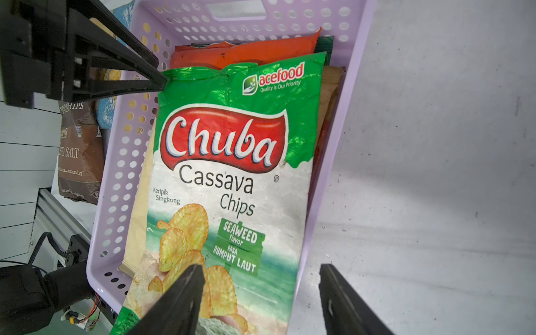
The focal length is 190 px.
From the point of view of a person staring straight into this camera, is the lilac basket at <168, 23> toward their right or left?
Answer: right
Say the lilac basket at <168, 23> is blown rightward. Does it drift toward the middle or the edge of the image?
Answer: the middle
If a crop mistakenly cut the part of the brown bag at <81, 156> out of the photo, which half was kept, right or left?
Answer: right
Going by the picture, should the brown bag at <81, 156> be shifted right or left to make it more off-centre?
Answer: left
